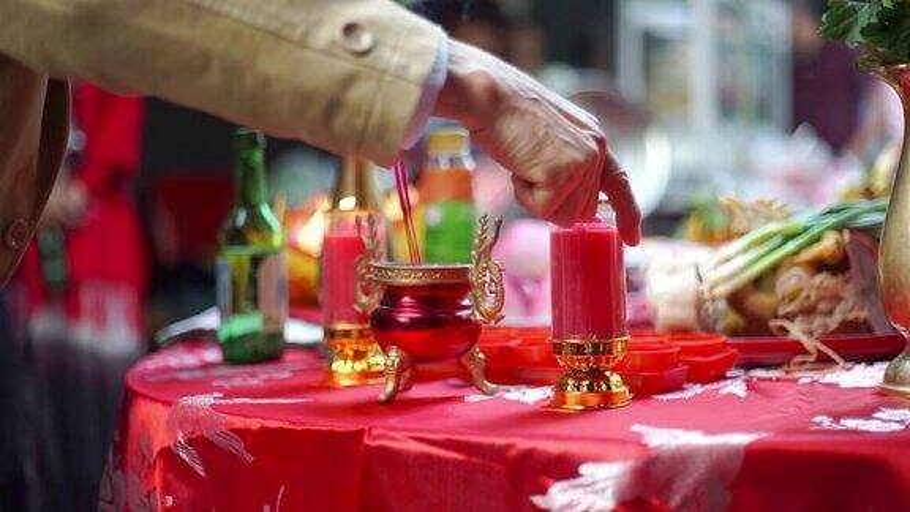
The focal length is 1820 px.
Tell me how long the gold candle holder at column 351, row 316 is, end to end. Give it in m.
0.146 m

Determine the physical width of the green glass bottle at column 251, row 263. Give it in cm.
6.1 cm

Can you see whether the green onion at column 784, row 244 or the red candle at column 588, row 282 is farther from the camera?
the green onion

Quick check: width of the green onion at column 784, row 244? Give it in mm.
30 mm

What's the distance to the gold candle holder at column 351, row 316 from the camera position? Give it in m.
1.563 m

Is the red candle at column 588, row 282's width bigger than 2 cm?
yes

